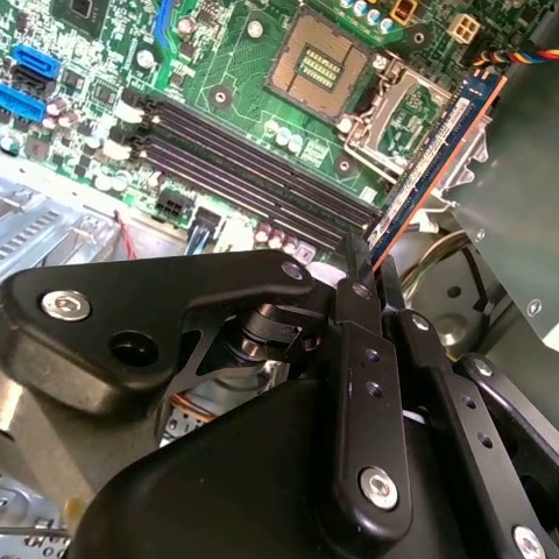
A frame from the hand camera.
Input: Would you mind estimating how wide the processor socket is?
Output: 4.1 cm
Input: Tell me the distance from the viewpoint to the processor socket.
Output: 23.2 cm
